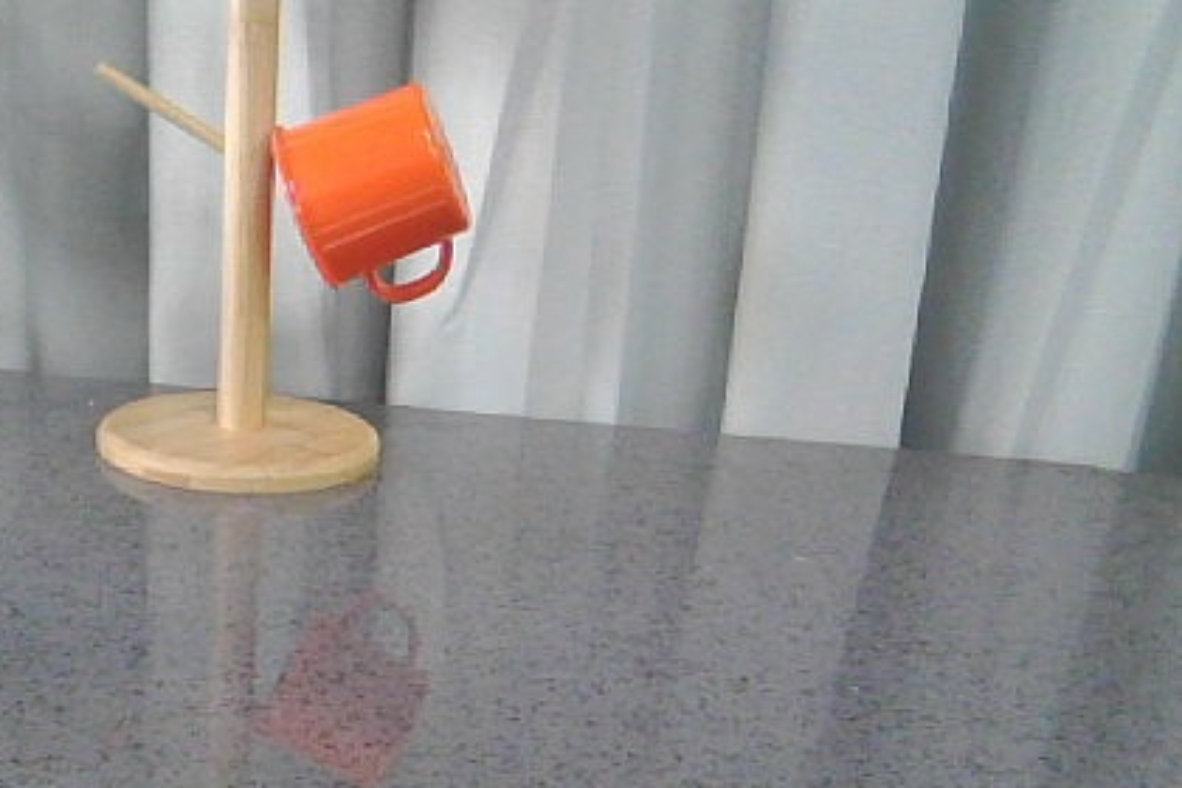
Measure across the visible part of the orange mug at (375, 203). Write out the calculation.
Physical size ≈ 7.0 cm
Edges: (300, 227), (459, 177)
Apparent size = √((459 - 300)² + (227 - 177)²) = 167 px
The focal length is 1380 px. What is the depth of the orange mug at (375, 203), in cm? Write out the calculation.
Distance from the camera = focal length · physical size / apparent size = 1380 · 7.0 / 167 = 57.8 cm
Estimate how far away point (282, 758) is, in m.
0.39
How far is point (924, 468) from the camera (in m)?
0.72
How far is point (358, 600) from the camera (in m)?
0.50
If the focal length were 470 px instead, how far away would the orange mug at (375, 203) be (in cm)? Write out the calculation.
Distance from the camera = focal length · physical size / apparent size = 470 · 7.0 / 167 = 19.7 cm
